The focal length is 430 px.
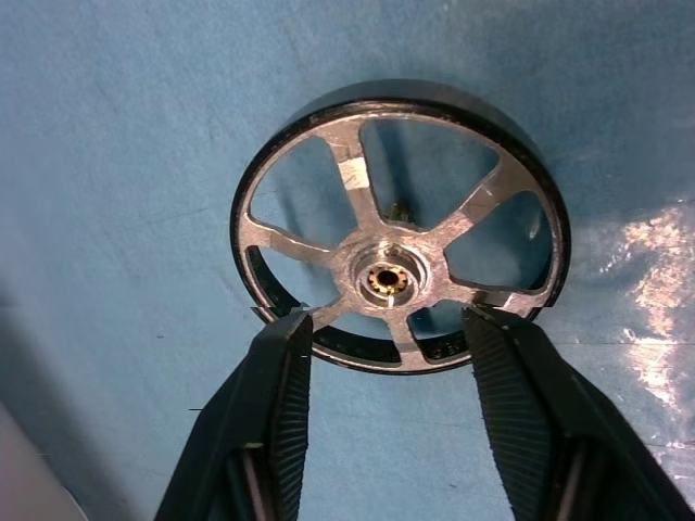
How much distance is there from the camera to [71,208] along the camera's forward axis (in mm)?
203

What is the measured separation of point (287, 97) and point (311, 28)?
0.066ft

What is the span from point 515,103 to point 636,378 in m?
0.09

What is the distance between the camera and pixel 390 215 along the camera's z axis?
11.8 cm

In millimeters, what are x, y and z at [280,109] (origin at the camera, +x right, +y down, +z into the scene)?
(-20, -48, 129)

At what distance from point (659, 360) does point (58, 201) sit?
0.25 m

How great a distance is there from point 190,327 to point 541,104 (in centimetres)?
18.0

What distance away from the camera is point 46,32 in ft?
0.51

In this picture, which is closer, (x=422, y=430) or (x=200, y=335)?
(x=422, y=430)

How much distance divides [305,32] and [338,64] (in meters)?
0.01

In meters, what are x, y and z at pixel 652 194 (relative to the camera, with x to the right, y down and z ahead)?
(0.071, -0.017, 0.098)

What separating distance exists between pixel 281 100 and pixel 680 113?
9.9 cm

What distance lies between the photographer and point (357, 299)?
116 millimetres

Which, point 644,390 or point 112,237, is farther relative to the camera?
point 112,237

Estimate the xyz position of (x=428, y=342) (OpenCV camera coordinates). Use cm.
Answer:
(2.5, 2.2, 12.7)

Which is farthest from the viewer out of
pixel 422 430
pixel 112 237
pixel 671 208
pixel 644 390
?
pixel 112 237

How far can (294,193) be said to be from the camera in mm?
135

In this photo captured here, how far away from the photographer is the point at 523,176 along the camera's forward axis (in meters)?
0.10

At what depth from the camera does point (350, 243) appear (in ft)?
0.36

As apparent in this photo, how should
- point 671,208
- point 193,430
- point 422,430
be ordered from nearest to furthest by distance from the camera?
point 193,430 → point 671,208 → point 422,430

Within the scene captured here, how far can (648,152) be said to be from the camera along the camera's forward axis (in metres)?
0.09

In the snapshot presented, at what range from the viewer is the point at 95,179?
0.19 meters

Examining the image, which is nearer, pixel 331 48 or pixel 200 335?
pixel 331 48
